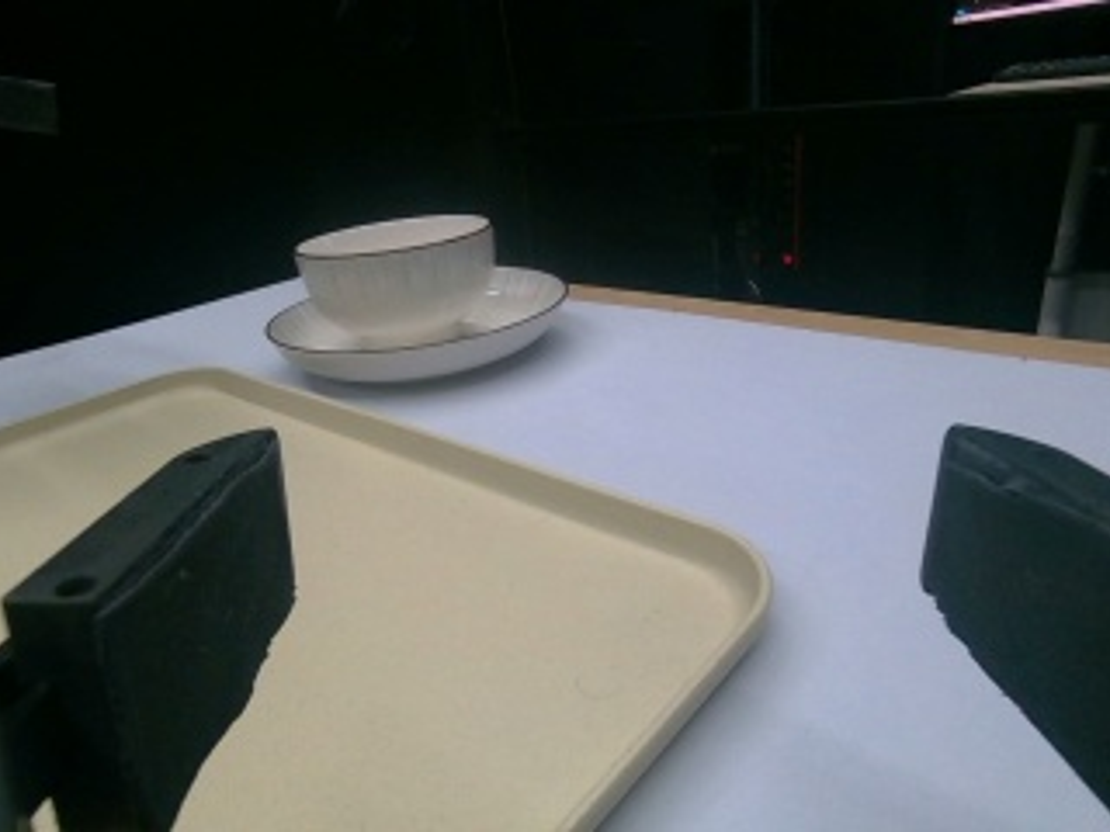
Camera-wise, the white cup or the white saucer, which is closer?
white cup
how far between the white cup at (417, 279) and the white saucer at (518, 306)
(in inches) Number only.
4
